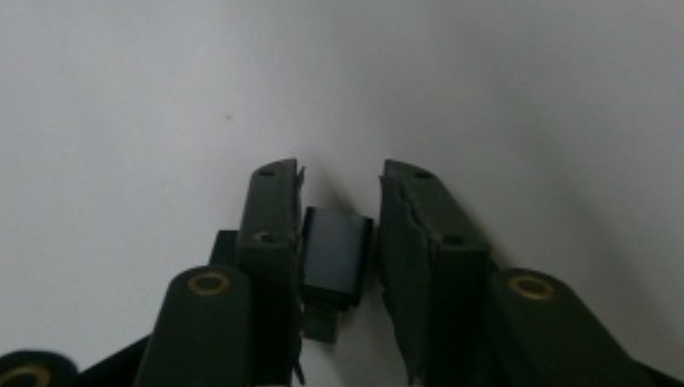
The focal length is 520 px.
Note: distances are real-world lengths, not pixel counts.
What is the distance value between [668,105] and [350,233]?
8.6cm

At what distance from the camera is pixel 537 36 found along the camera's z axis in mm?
129

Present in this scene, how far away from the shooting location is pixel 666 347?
0.11 meters

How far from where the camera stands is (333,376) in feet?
0.36

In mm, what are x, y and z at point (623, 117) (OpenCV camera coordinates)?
(64, -18, 125)

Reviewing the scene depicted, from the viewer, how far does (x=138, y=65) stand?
124 mm

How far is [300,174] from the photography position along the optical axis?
11.7 centimetres

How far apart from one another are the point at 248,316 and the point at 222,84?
0.250ft

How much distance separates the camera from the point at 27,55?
12.4 cm

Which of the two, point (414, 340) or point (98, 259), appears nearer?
point (414, 340)

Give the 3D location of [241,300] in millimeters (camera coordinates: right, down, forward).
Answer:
(-13, 13, 65)

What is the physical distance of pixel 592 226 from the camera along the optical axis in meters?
0.12

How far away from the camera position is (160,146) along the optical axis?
12.0 centimetres

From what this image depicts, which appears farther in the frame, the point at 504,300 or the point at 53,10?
the point at 53,10

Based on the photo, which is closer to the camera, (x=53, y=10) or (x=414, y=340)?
(x=414, y=340)

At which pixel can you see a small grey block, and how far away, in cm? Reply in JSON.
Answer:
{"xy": [336, 257], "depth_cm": 9.6}

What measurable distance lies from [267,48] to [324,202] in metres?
0.04

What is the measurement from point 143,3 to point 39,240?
0.215 feet
